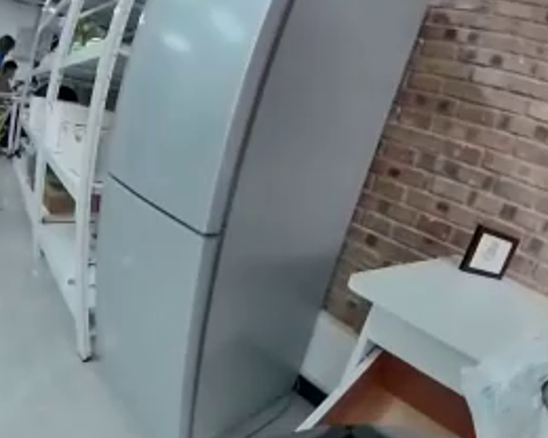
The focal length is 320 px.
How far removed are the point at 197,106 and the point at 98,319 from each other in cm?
77.9

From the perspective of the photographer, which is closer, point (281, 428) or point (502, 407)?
point (502, 407)

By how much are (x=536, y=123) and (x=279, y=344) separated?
973 millimetres

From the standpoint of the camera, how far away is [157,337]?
2.322ft

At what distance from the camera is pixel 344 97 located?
2.393 feet

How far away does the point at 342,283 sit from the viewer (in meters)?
1.068

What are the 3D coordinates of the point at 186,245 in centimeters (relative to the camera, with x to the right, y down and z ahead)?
(-16.3, 4.6, 60.3)

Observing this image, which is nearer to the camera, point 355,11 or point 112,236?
point 355,11

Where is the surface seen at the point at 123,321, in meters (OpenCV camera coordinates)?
(-0.418, 0.262, 0.832)

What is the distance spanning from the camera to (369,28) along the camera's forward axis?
69.0 centimetres

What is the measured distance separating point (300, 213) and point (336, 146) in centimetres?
18.7

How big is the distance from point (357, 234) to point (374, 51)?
1.842ft

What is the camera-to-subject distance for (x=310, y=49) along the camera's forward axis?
59.6 centimetres

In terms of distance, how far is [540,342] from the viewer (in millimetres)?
158

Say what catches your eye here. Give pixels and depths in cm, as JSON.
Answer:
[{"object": "tall grey fridge", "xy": [251, 118], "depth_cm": 56.8}, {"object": "drawer", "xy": [390, 401], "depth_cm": 45.0}]

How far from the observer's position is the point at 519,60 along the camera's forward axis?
69.7 centimetres

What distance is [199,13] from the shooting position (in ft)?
1.990

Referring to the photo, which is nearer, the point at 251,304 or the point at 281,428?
the point at 251,304
